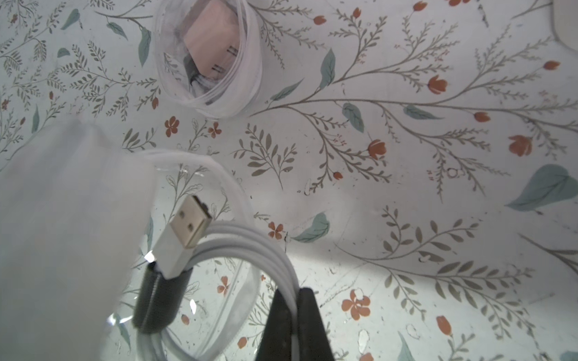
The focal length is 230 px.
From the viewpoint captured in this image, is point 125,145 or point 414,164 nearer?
point 414,164

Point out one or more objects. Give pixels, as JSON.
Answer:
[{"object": "coiled white cable", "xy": [239, 241]}]

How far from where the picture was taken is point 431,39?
0.490 ft

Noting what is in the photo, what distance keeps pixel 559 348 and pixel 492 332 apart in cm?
2.8

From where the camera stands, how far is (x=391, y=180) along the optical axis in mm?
148

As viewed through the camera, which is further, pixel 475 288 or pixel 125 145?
pixel 125 145

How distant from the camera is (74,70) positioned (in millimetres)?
258

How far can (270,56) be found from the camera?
0.185 m

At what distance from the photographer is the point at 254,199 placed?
0.575ft

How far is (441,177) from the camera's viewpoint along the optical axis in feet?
0.456

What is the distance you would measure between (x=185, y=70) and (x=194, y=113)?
0.034 metres

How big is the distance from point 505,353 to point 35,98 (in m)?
0.474

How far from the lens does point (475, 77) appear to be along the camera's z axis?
13.9cm

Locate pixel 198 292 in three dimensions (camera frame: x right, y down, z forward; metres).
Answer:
(-0.069, 0.080, 0.181)

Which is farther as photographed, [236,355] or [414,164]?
[236,355]

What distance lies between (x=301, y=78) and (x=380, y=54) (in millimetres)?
59

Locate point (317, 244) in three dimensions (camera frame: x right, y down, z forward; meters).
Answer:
(0.020, 0.040, 0.158)

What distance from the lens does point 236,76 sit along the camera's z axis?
15.3cm
